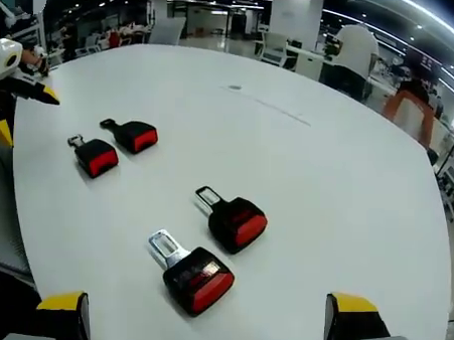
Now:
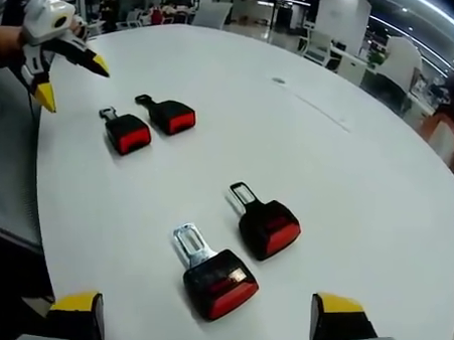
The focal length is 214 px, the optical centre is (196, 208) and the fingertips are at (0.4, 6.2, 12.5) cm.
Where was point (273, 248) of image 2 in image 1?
[243, 240]
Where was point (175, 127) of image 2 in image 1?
[139, 145]
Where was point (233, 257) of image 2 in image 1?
[205, 252]
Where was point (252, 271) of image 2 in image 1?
[226, 263]
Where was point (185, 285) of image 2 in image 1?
[166, 285]
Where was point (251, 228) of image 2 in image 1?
[219, 225]
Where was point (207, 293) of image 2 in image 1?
[187, 289]
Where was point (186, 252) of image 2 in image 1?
[162, 256]
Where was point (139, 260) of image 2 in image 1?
[120, 268]
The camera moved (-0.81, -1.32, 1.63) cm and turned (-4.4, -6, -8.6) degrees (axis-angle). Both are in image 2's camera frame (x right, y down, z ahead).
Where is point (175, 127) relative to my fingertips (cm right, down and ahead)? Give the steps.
Same point in image 1: (139, 145)
Lens distortion: small
Without the rotation = (139, 145) rotated by (4.4, 6, 8.6) degrees = (172, 122)
Parallax in y = 122 - 127 = -5 px, too small to triangulate
Depth by eye ≈ 30.1 cm
Right of the camera ≈ -3.1 cm
Down from the camera ≈ -12.1 cm
From the fingertips = (right, down, depth) - fingertips = (-3.1, -12.1, 30.1) - (0.4, 6.2, 12.5) = (-3.5, -18.3, 17.6) cm
Between the fingers? no
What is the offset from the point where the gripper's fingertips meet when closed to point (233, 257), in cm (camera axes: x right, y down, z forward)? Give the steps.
Same point in image 1: (205, 252)
Lens distortion: small
Without the rotation = (205, 252) rotated by (4.4, 6, 8.6) degrees = (222, 238)
Parallax in y = 238 - 257 = -19 px
Pixels from centre = 238 - 208 = 30 px
Depth = (focal length × move down - pixels from centre × move ahead) / parallax = (214 × (-1.32) - 30 × 1.63) / (-19) = (-282.48 - 48.9) / (-19) = -331.38 / (-19) = 17.4 cm
Right of the camera = (x - centre x) × depth / focal length = (233 - 196) × 17.4 / 214 = 3.0 cm
Down from the camera = (y - centre y) × depth / focal length = (257 - 208) × 17.4 / 214 = 4.0 cm
From the fingertips = (right, down, depth) - fingertips = (3.0, 4.0, 17.4) - (0.4, 6.2, 12.5) = (2.6, -2.2, 4.9) cm
Between the fingers? no
